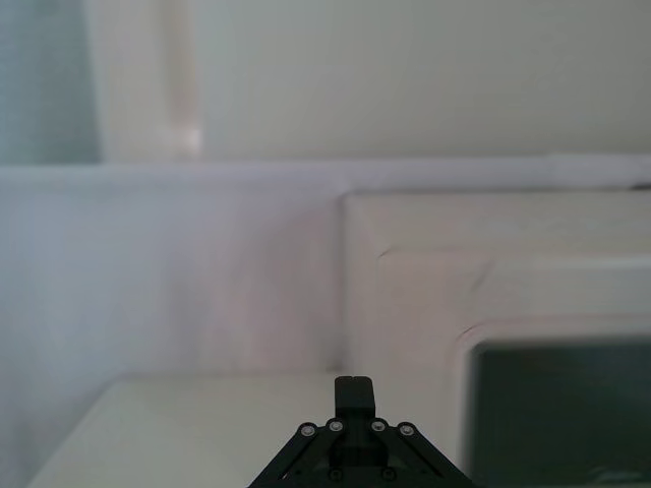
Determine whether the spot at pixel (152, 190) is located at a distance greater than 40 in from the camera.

no

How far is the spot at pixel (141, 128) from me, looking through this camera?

57.0 cm

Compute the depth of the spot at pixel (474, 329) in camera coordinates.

23.8 cm

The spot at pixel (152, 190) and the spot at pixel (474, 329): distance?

42.1 cm

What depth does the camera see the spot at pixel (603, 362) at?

25.8 cm

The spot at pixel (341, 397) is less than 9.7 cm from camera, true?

no

